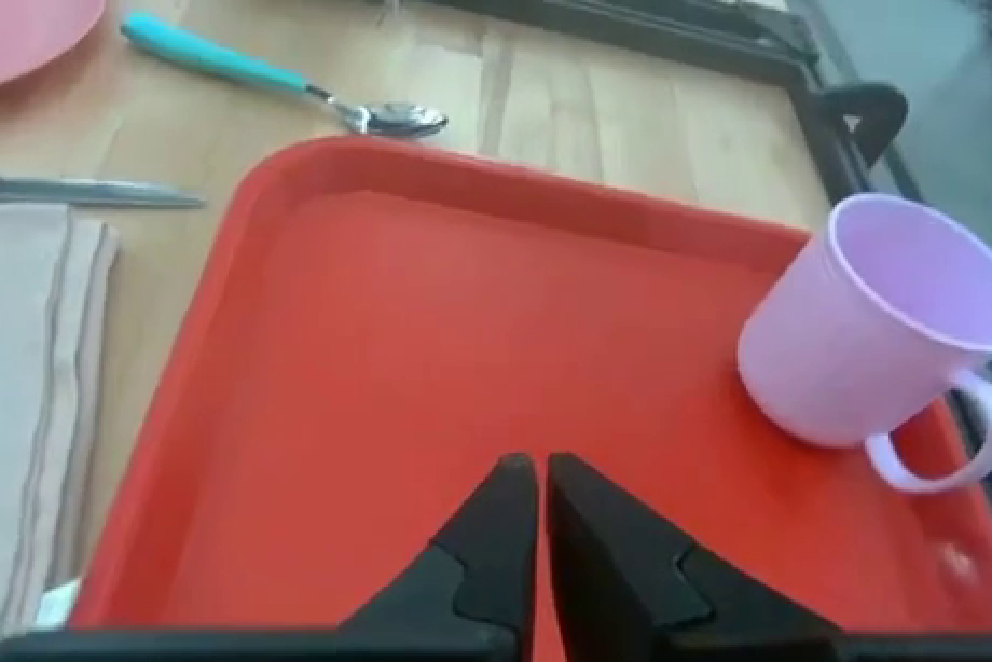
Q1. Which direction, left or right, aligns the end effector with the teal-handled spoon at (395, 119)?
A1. Left.

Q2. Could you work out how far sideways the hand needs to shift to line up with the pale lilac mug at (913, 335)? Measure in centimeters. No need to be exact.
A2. 16 cm to the right.

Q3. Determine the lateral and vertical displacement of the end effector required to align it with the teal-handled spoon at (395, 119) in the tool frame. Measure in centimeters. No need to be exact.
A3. 5 cm to the left, 6 cm up.

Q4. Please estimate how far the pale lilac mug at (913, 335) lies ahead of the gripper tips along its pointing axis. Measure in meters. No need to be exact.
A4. Roughly 0.16 m.

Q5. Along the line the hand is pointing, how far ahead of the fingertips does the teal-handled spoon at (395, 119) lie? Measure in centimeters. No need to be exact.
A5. Roughly 32 cm.

